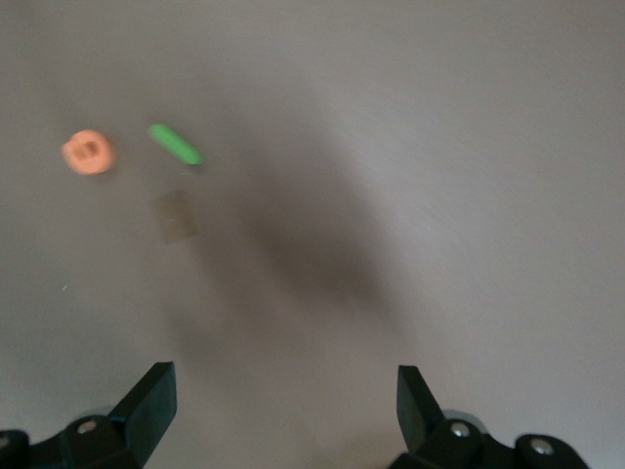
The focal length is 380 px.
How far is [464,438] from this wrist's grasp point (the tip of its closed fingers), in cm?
8.1

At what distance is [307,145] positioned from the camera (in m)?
0.227

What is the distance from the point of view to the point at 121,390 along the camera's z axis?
0.260 m

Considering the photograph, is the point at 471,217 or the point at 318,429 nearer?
the point at 471,217

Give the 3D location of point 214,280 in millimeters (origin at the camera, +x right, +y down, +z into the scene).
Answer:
(-65, 29, 244)

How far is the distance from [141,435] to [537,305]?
225mm

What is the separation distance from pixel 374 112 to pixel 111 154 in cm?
16.5

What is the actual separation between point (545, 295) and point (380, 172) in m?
0.127

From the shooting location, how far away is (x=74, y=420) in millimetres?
266

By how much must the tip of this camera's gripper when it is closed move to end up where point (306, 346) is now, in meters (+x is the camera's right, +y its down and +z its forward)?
(0.005, 0.012, 0.083)

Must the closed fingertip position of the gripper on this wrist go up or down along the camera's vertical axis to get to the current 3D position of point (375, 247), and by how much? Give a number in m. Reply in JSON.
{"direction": "up", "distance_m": 0.053}

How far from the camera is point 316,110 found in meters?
0.224

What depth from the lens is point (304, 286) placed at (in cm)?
24.1

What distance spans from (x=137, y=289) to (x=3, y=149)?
4.86 inches

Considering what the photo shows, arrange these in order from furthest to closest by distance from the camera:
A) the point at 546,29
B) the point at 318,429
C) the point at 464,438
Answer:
the point at 318,429 > the point at 546,29 > the point at 464,438

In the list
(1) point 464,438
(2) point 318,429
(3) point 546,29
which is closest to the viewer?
(1) point 464,438

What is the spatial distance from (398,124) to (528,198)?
0.089 meters

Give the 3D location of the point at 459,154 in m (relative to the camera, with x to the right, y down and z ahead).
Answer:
(0.085, -0.048, 0.222)

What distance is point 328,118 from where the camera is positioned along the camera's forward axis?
0.224m

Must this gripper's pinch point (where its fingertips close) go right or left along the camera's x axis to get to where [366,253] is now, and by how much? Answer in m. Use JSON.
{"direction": "right", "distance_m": 0.043}

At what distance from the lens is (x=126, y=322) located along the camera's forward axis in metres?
0.253

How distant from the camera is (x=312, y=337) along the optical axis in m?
0.246

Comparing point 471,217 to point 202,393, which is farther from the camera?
point 202,393

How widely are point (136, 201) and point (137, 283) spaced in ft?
0.177

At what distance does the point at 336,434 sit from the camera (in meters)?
0.255

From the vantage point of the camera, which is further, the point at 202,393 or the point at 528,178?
the point at 202,393

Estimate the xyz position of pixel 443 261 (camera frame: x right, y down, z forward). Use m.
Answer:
(0.079, 0.016, 0.232)
